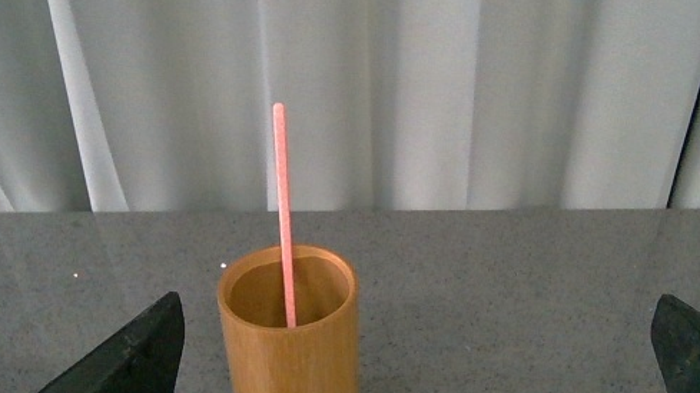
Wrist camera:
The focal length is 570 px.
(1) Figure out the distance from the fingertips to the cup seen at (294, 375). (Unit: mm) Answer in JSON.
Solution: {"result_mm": 242}
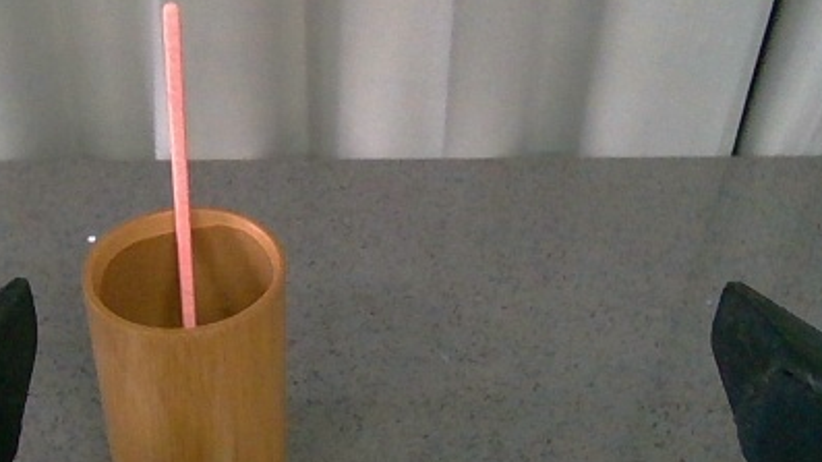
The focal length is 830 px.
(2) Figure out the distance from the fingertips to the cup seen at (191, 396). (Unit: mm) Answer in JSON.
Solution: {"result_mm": 242}
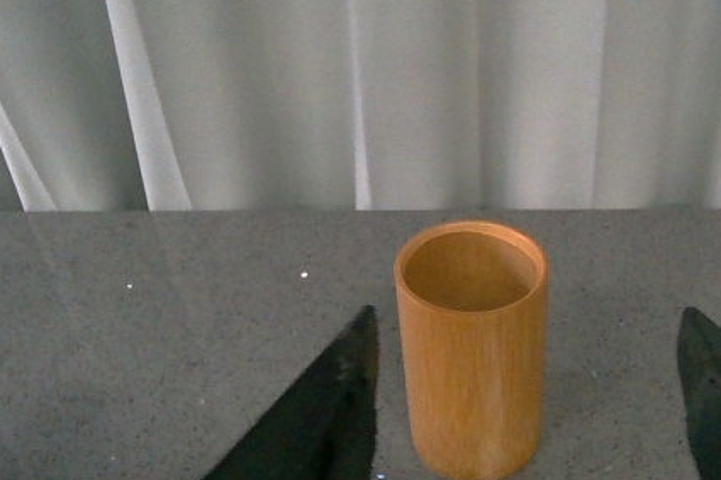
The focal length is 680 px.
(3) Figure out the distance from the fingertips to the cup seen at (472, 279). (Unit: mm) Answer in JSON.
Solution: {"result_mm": 313}
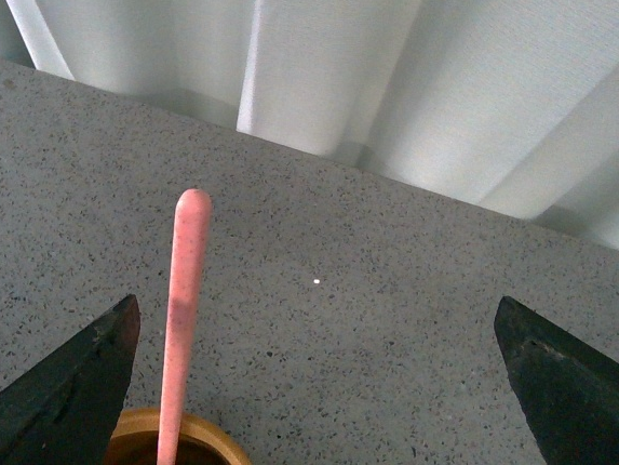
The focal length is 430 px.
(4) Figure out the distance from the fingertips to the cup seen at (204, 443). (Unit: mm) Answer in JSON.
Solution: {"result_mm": 82}
